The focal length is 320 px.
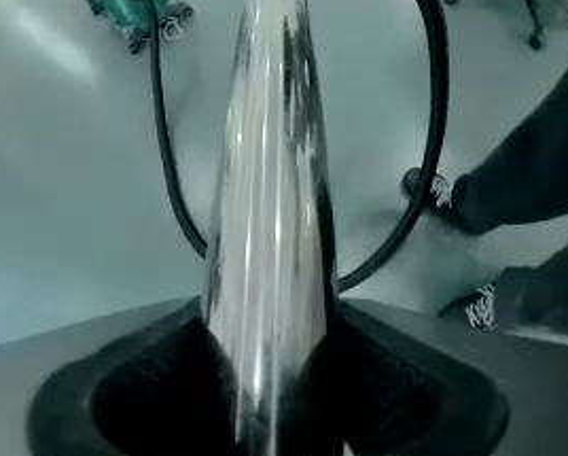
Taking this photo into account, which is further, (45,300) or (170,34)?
(170,34)

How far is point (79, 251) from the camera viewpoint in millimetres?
1038

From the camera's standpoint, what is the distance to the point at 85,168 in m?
1.127

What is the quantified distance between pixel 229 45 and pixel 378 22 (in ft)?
2.069

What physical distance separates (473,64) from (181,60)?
1.185 metres

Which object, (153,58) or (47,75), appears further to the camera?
(47,75)

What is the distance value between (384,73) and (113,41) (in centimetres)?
134.5

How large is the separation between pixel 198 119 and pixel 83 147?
1.739 ft

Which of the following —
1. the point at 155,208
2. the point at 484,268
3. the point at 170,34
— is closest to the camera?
the point at 484,268

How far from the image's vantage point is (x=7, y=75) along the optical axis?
1.438 meters

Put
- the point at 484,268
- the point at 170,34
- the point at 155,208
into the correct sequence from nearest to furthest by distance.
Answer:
the point at 484,268
the point at 155,208
the point at 170,34

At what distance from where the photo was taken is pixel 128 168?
1093mm

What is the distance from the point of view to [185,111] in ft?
3.661

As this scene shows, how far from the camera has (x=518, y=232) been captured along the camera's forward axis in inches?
33.39

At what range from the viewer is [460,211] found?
2.676 feet

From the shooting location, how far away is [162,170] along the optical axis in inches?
41.90

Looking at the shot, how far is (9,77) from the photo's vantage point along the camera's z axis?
1.422 metres

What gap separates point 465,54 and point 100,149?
147.8cm

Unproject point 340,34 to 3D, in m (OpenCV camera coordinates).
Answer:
(0.236, -0.747, 1.099)

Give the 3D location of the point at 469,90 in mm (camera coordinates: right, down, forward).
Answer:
(658, -445, 964)

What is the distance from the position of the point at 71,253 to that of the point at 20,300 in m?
0.302

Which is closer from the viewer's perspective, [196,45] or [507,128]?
[507,128]

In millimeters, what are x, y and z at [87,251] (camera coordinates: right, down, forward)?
(-680, 110, 1034)
